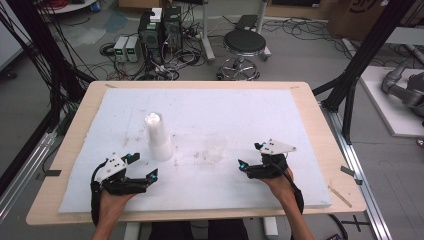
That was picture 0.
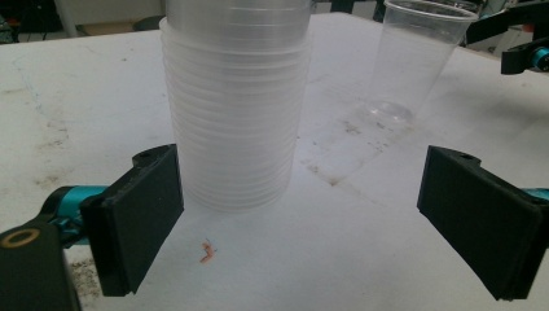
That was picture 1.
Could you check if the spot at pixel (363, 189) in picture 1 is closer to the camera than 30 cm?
yes

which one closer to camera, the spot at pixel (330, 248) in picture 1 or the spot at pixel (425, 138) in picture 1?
the spot at pixel (330, 248) in picture 1

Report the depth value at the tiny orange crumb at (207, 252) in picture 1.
13.3 cm

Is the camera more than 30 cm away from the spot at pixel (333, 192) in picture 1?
no

